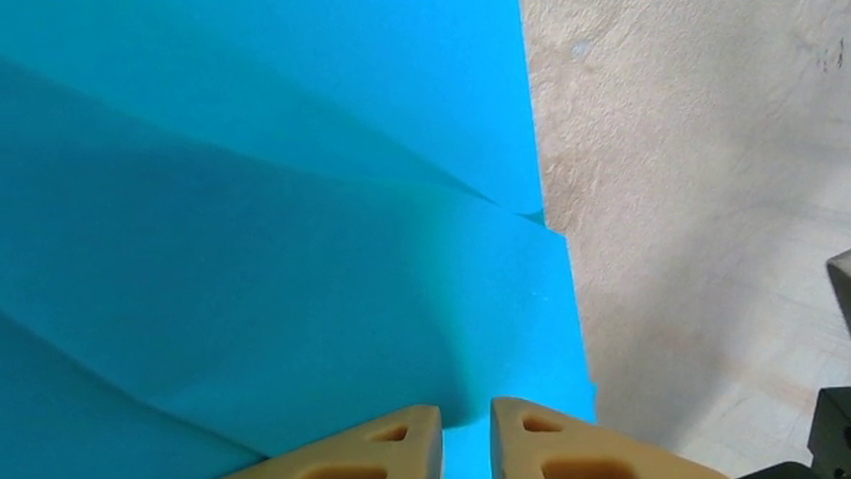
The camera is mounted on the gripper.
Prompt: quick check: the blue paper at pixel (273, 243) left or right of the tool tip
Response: Left, as far as I can tell.

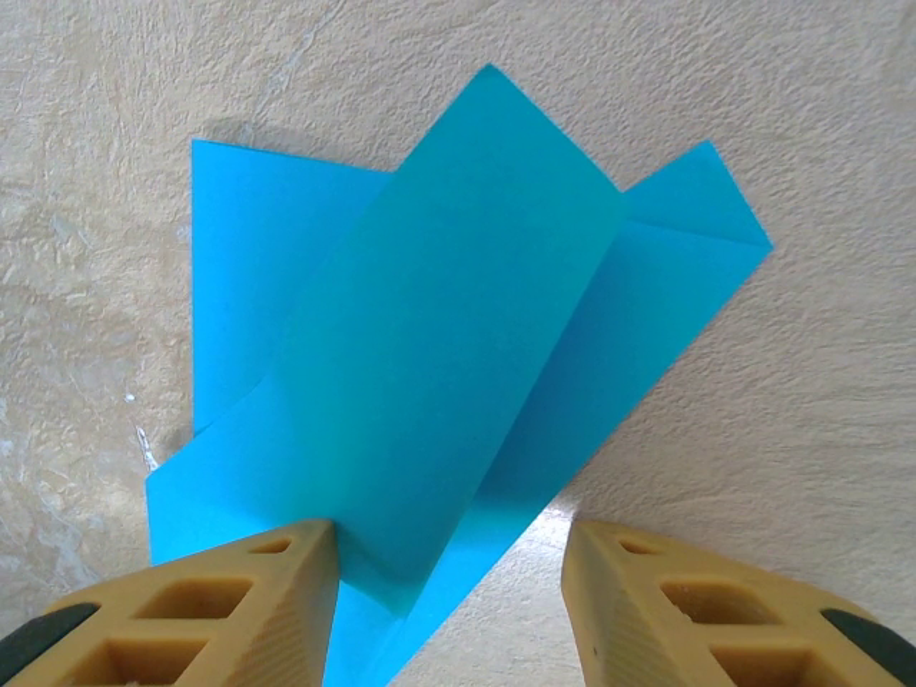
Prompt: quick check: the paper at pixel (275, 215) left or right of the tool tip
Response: Left, as far as I can tell.

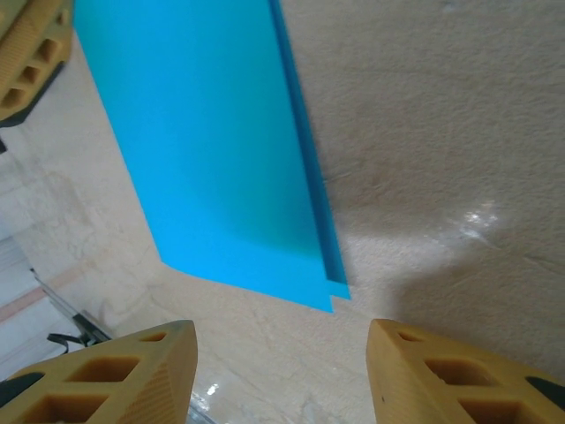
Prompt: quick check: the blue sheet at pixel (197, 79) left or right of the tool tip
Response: Left, as far as I can tell.

